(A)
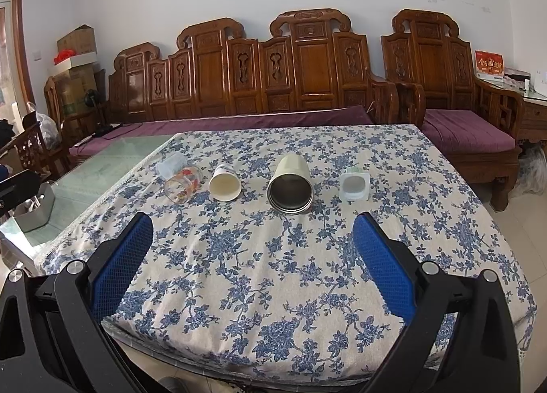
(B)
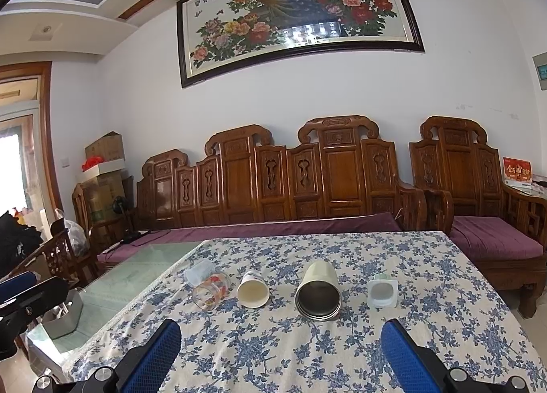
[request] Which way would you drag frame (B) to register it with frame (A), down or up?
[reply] up
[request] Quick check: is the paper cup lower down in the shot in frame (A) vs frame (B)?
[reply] no
